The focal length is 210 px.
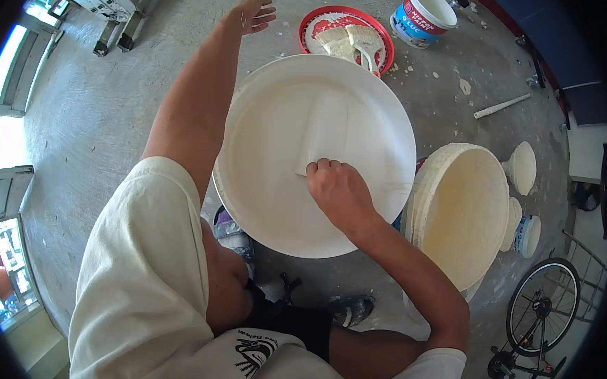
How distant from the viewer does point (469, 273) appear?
35.9 cm

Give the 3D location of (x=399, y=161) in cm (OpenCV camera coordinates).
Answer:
(16.0, -4.7, 32.5)

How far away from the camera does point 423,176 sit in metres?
0.32

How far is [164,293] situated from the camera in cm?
9.3

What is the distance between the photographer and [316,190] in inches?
10.69

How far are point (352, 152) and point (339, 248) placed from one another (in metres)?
0.17

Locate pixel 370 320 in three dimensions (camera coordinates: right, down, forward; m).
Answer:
(0.252, 0.481, 0.639)

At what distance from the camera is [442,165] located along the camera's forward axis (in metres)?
0.29

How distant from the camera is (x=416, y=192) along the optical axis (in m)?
0.32

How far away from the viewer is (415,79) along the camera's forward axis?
0.57m

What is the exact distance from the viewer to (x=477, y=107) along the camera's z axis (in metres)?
0.61

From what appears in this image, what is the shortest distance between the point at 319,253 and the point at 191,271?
0.642 ft

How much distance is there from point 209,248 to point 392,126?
31.5 cm

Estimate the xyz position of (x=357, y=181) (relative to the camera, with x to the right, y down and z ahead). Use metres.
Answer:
(0.070, -0.010, 0.271)

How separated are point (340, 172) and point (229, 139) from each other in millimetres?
185

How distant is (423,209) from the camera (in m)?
0.29
